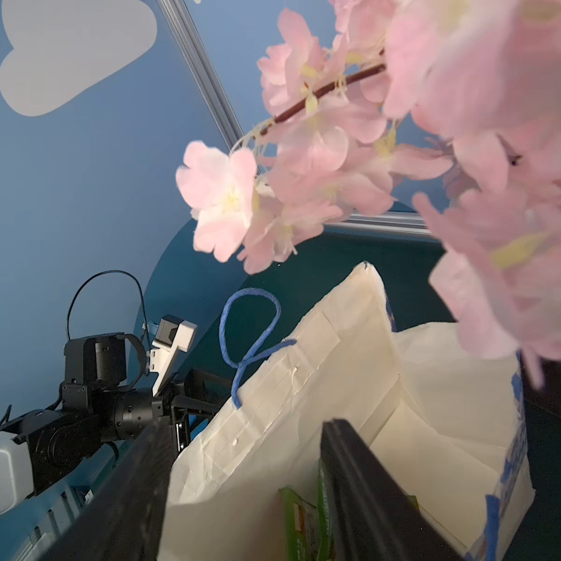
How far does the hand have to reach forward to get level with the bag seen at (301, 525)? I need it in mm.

118 mm

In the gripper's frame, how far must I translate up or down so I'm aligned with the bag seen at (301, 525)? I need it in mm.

down 279 mm

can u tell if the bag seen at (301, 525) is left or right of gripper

right

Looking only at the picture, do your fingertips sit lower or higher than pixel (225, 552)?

higher

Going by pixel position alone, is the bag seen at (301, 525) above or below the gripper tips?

below

